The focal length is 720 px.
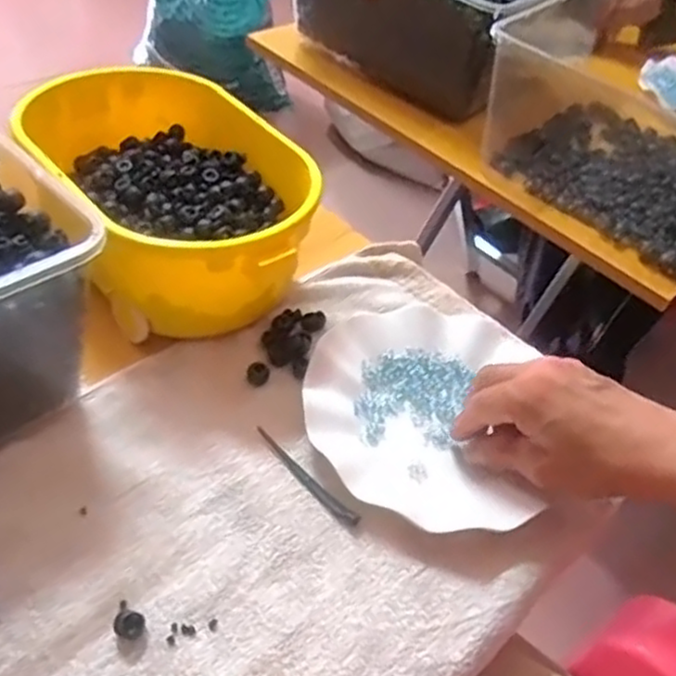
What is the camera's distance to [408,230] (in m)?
1.539

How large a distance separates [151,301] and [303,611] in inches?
8.67

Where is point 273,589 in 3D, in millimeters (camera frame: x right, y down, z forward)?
(-36, 141, 405)

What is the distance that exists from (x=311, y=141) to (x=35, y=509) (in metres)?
1.465

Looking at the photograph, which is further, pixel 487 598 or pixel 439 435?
pixel 439 435

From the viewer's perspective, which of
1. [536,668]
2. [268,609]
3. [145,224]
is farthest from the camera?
[145,224]

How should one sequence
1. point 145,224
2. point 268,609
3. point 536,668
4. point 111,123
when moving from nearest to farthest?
point 268,609
point 536,668
point 145,224
point 111,123

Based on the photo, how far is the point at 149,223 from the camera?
0.509 metres

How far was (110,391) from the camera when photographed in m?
0.482

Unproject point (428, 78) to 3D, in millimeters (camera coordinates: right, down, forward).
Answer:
(106, -303, 848)

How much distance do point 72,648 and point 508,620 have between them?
238 millimetres

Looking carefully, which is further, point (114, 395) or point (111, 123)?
point (111, 123)

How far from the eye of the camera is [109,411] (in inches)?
18.53

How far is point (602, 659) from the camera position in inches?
17.25

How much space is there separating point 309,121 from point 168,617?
1.512m

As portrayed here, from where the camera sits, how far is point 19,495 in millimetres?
420

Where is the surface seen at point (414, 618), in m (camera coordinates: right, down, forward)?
(0.042, 0.156, 0.400)

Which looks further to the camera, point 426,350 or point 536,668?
point 426,350

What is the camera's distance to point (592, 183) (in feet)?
2.507

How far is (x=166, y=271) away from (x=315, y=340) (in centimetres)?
12.3

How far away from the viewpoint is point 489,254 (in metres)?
1.388

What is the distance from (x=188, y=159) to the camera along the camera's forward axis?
1.885 ft

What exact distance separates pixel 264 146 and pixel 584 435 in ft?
1.040
